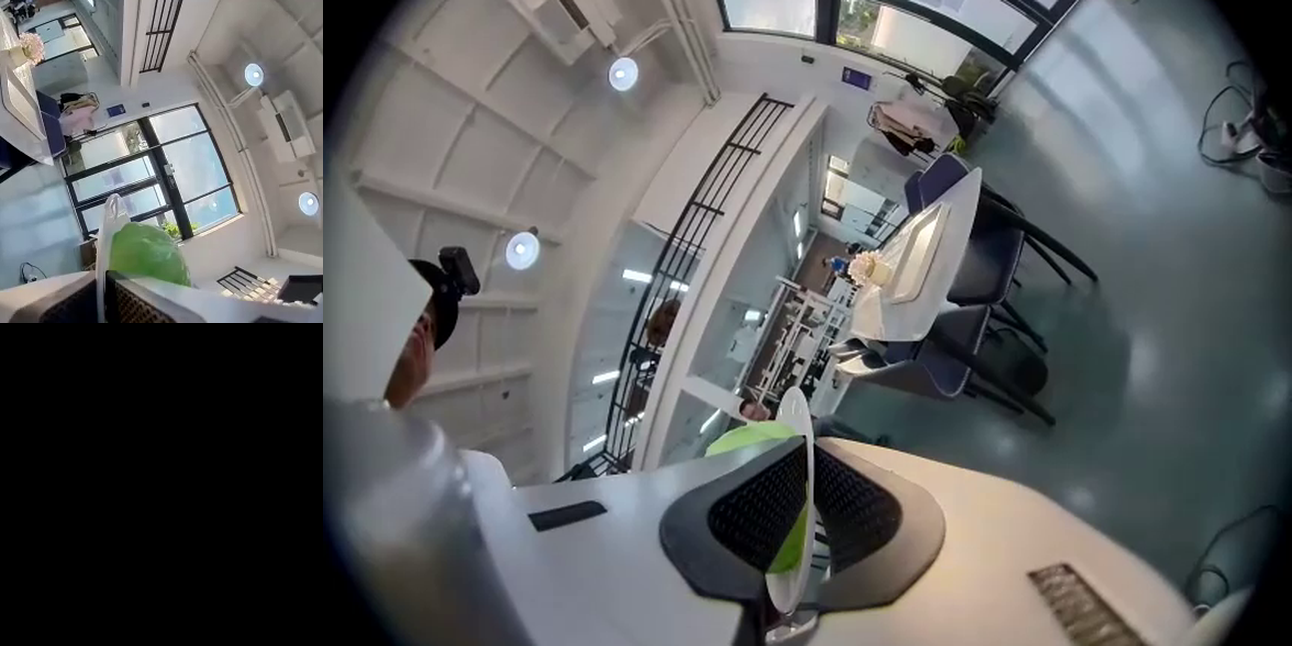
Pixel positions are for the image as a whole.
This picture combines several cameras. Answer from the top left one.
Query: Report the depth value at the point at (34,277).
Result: 101.8 cm.
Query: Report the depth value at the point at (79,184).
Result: 376.5 cm.
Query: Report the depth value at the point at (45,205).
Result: 205.1 cm.
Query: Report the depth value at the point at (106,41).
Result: 447.3 cm.
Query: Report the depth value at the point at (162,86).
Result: 484.7 cm.
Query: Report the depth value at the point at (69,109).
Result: 340.7 cm.
